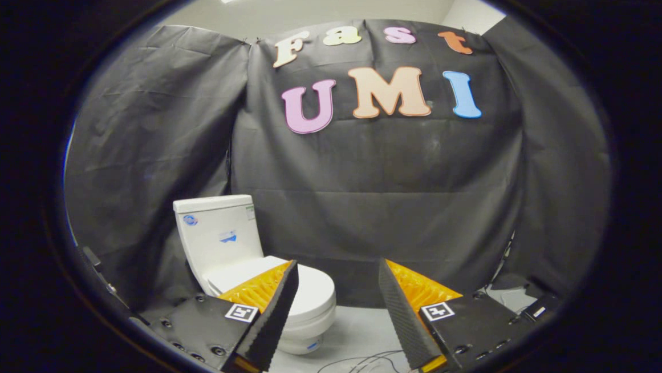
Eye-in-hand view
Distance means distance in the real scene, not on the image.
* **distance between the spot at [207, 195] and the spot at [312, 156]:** 0.629 m.
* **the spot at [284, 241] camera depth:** 0.942 m.
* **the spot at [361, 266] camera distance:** 0.819 m.
